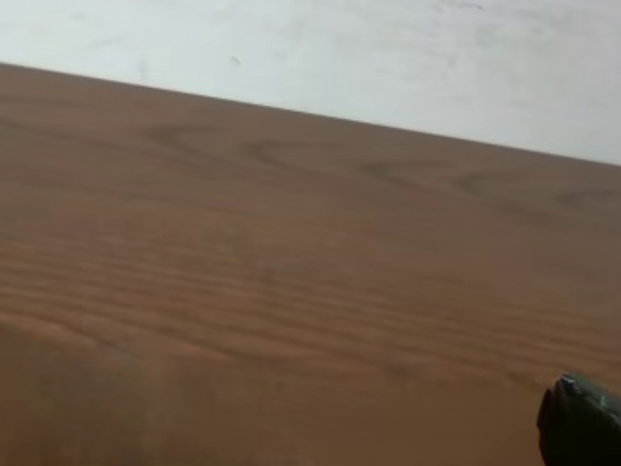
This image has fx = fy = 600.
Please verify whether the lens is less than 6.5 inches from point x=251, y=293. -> no
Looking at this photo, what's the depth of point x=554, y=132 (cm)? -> 66.1 centimeters
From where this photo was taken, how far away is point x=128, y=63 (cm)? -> 55.6 centimeters
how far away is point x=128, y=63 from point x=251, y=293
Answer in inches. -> 12.1 inches
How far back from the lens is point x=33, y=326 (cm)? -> 30.6 centimeters
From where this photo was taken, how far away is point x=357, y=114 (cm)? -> 61.9 centimeters
